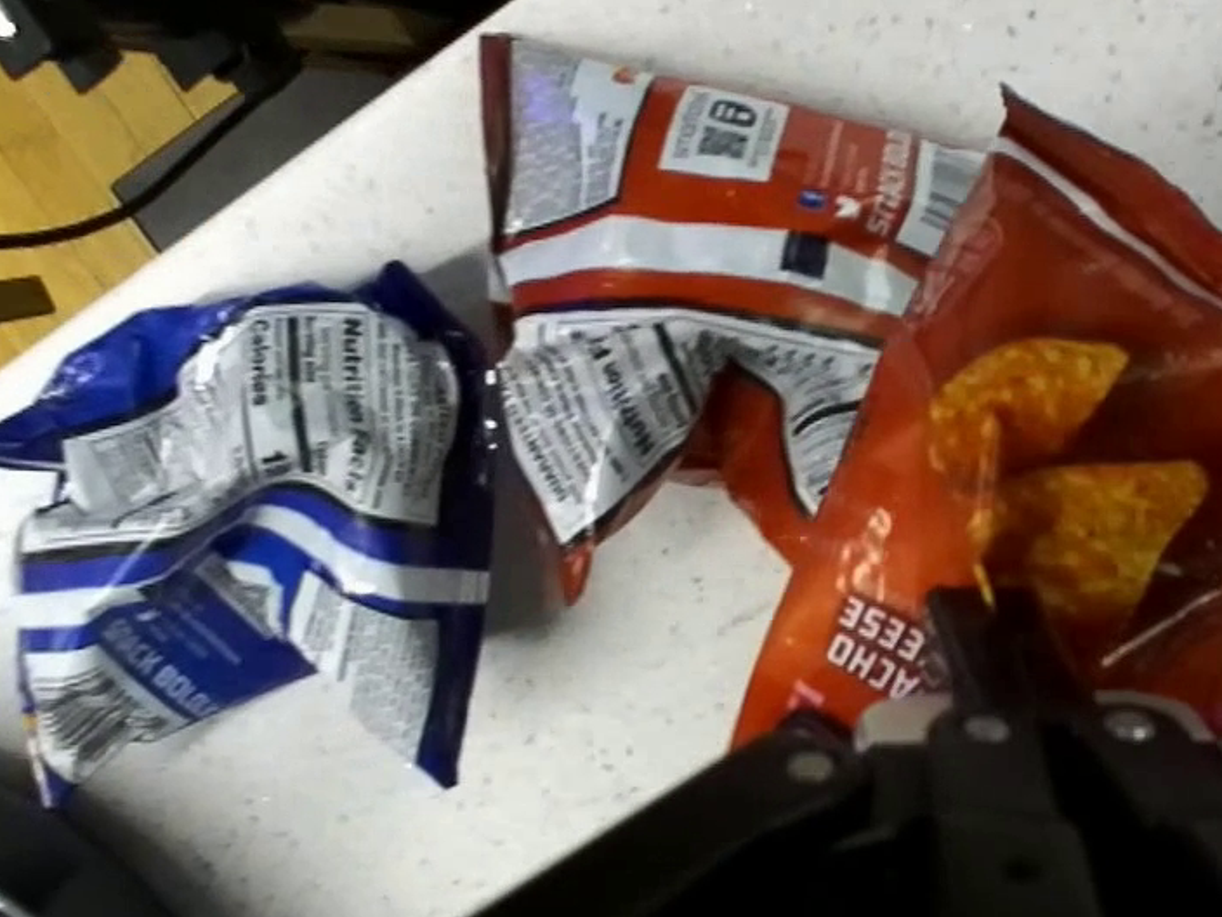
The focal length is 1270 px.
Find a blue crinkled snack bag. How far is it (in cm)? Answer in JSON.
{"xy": [254, 553], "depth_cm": 30.3}
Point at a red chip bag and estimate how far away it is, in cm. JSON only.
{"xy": [717, 223], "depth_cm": 28.1}
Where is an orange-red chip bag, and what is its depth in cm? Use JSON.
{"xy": [1165, 440], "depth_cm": 16.6}
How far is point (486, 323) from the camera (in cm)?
32.5
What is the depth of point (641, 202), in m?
0.285
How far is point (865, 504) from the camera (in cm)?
17.5
